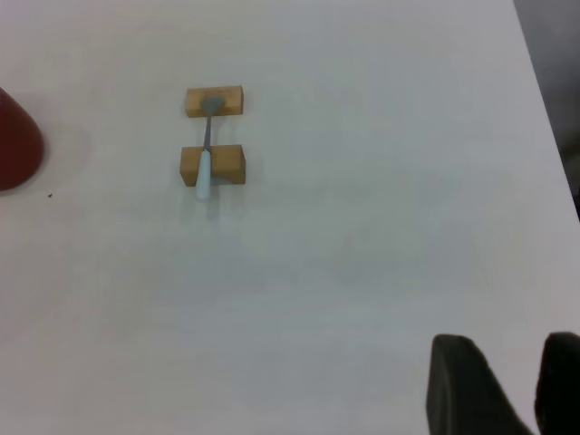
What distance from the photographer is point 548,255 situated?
1.644 ft

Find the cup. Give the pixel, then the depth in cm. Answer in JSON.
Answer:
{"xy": [16, 145], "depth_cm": 54.5}

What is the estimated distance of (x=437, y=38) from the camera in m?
0.638

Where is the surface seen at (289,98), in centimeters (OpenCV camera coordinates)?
(0.5, -13.7, 61.0)

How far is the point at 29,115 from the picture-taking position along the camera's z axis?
1.887 ft

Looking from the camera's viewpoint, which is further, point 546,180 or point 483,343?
point 546,180

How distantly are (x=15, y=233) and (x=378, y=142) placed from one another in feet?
1.232

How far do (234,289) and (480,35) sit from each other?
0.406m

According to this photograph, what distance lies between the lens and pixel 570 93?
96.2 cm

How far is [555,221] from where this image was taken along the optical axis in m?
0.516

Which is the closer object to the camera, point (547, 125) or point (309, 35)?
point (547, 125)

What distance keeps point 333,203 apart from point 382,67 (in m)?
0.186

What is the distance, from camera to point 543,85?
3.103 ft

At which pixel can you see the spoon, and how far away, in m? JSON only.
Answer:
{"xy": [206, 153], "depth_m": 0.532}

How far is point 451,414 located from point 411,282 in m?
0.419

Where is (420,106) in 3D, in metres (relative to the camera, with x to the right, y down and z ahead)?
(0.144, -0.124, 0.591)

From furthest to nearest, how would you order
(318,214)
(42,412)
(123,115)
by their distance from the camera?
(123,115), (318,214), (42,412)

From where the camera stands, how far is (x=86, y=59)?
0.659 meters

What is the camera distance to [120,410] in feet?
1.516
